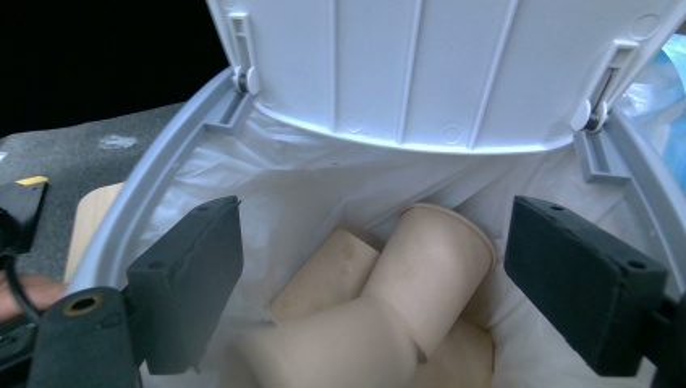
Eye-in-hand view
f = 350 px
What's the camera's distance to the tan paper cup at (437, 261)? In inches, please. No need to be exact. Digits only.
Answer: 9
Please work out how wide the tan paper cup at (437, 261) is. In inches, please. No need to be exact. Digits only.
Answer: 2
